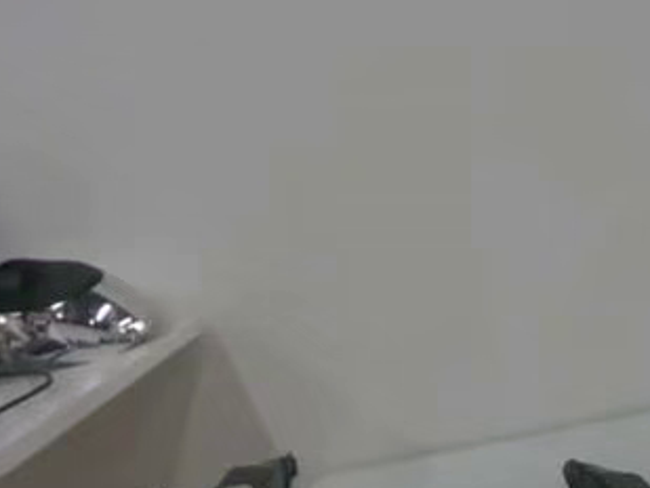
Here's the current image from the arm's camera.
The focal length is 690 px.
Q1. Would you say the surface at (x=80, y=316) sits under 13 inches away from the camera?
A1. No.

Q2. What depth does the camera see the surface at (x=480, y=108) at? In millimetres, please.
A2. Approximately 689 millimetres.

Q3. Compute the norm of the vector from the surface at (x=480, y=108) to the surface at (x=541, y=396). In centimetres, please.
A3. Approximately 30.8 centimetres.

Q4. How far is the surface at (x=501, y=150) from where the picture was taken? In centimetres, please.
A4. Approximately 69.0 centimetres.

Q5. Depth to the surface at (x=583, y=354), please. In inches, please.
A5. Approximately 27.5 inches.

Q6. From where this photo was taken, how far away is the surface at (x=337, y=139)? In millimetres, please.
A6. Approximately 725 millimetres.

